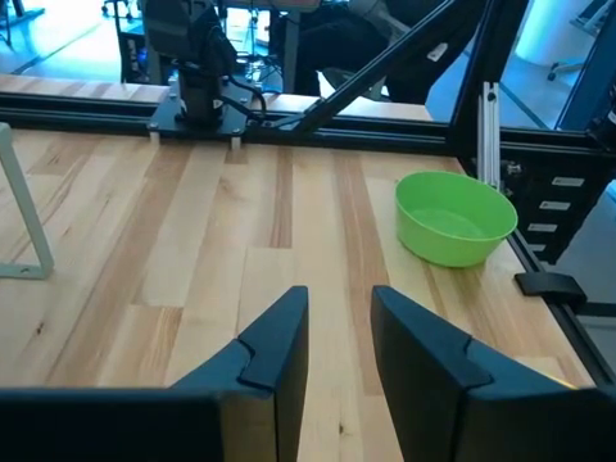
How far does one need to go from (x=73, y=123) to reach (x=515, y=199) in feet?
2.113

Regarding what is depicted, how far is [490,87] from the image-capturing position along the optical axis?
1.726ft

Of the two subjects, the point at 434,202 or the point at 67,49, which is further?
the point at 67,49

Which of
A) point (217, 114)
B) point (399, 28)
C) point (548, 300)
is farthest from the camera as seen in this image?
point (399, 28)

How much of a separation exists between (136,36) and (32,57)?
1.251 meters

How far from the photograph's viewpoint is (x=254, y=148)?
1.857 ft

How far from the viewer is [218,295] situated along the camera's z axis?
0.352 meters

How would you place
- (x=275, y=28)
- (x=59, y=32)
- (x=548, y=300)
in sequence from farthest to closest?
1. (x=59, y=32)
2. (x=275, y=28)
3. (x=548, y=300)

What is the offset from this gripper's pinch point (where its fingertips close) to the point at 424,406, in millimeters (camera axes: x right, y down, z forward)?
(11, 10, -37)

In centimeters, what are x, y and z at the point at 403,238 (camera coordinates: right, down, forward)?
(9.6, 0.7, 41.8)

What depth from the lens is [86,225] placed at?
0.409m

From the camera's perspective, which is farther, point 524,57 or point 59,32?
point 524,57

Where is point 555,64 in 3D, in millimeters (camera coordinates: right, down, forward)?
(2181, -1467, 3671)

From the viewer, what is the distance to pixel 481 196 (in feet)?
1.470

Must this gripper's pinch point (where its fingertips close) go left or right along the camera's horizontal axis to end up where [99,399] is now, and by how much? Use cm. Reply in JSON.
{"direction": "left", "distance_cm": 2.7}

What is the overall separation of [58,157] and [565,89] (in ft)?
13.314

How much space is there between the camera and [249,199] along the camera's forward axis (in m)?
0.468

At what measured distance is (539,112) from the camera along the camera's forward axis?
10.132ft

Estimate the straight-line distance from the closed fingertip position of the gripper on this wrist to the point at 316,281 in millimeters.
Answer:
267

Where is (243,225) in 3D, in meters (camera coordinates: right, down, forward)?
(-0.067, -0.006, 0.431)

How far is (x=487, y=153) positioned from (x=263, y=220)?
294mm

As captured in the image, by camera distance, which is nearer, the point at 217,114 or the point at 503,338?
the point at 503,338

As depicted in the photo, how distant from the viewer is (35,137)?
53.8cm

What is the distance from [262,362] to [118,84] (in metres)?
0.759

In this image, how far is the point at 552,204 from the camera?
63.3 cm

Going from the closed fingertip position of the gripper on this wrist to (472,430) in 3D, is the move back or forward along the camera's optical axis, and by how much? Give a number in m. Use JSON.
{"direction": "back", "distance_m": 0.053}

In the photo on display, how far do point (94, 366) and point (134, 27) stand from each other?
2.559 meters
